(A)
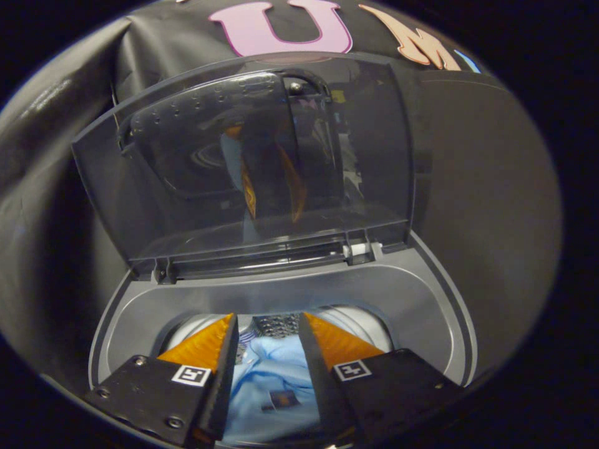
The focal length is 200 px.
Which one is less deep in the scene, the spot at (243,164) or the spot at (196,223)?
the spot at (243,164)
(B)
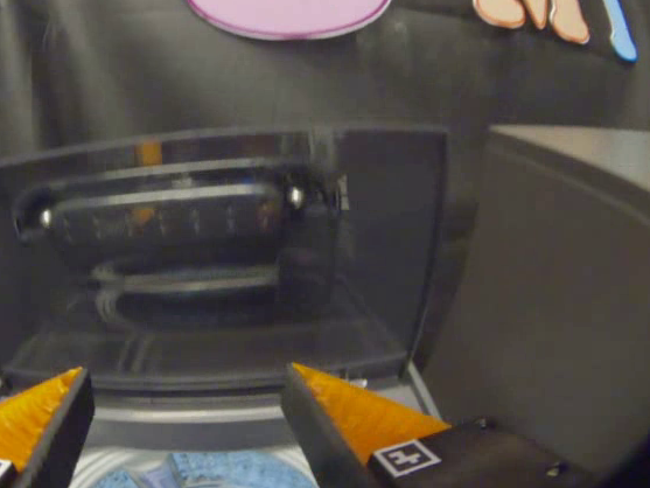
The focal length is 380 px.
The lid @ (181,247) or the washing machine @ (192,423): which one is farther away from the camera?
the washing machine
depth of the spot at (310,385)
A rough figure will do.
approximately 13 centimetres
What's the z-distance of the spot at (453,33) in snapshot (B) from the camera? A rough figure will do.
approximately 42 centimetres
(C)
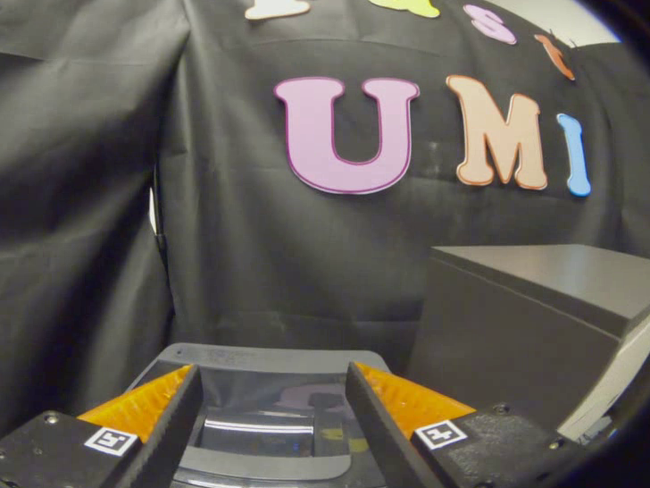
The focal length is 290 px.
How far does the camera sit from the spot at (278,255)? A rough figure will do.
approximately 26 centimetres
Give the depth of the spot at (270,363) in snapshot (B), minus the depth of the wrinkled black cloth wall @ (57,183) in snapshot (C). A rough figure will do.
15 centimetres
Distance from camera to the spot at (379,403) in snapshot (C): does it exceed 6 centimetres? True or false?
true
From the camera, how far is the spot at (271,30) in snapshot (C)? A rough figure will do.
approximately 24 centimetres
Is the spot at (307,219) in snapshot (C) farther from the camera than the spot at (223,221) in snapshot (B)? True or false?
true
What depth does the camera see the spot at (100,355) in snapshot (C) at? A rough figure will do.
approximately 18 centimetres
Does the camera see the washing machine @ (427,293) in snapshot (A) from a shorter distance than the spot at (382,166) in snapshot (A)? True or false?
true
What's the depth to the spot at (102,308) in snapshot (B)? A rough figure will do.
approximately 23 centimetres
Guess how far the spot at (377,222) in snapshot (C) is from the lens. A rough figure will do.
approximately 26 centimetres
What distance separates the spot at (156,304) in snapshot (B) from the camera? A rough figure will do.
approximately 24 centimetres
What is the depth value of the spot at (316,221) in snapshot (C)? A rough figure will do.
approximately 26 centimetres
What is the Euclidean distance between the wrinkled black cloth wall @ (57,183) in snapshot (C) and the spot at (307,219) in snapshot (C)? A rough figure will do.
approximately 21 centimetres
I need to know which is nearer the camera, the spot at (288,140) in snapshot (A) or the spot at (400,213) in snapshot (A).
the spot at (288,140) in snapshot (A)
